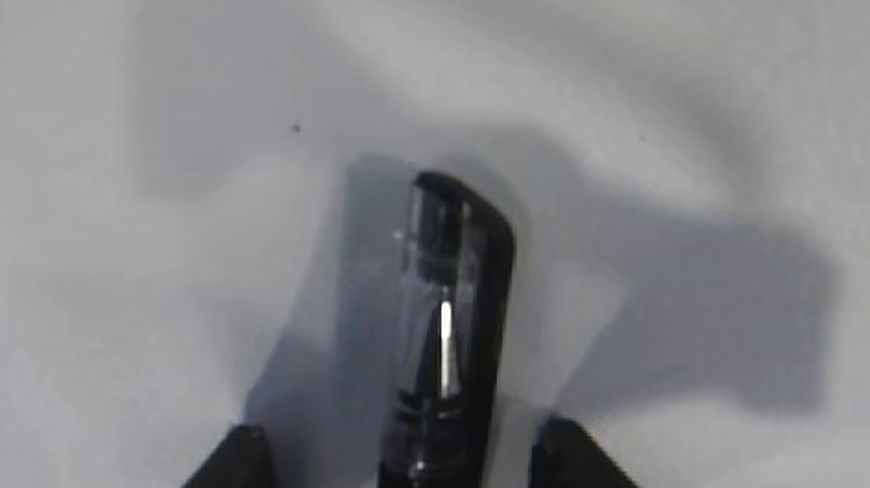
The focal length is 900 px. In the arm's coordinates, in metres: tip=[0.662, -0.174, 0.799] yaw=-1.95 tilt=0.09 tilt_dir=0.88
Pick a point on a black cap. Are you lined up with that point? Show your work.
Black cap: at (440, 352)
Where the gripper would land: (398, 450)
Gap right in the picture ≈ 0.006 m
Gap up in the picture ≈ 0.018 m
Picture right, in the arm's axes = (cos(yaw), sin(yaw)) = (cos(-1.95), sin(-1.95)) = (-0.370, -0.929)
Picture up, in the arm's axes = (-sin(yaw), cos(yaw)) = (0.929, -0.370)
Move = gap right × picture right + gap up × picture up = 0.006 × (-0.370, -0.929) + 0.018 × (0.929, -0.370) = (0.015, -0.012) m
New position = tip + move = (0.662, -0.174) + (0.015, -0.012) = (0.677, -0.186) m
Length of the move = √(0.015² + (-0.012)²) = 0.019 m
Lined up (within 0.02 m)? 0.019 < 0.02, so yes
